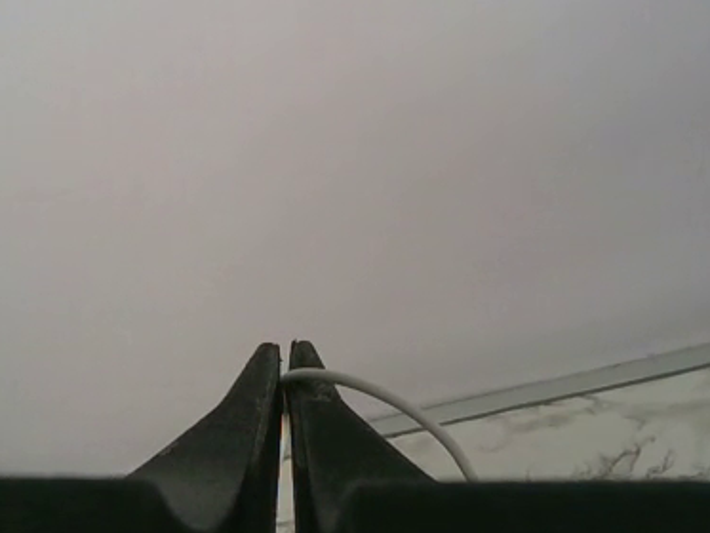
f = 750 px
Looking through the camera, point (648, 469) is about 0.620 m away.
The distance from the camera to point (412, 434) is 0.756 m.
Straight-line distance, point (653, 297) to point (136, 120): 0.469 m.
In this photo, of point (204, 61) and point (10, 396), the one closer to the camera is point (204, 61).
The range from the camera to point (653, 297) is 0.676 m.
